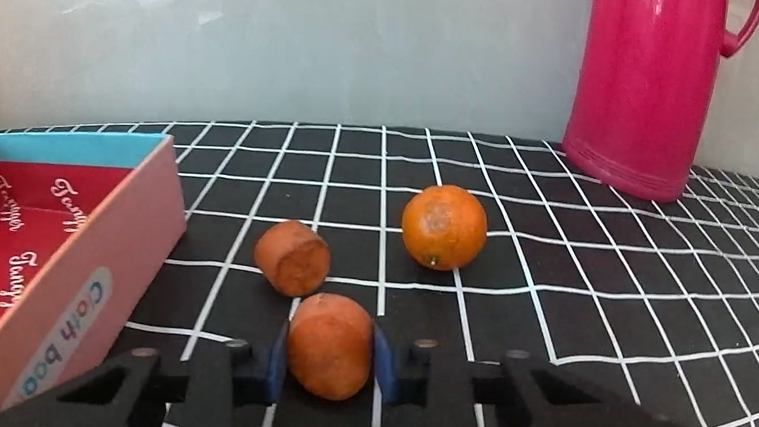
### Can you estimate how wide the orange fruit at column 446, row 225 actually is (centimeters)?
My estimate is 4.1 cm.

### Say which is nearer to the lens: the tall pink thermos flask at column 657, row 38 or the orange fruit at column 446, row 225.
Closer: the orange fruit

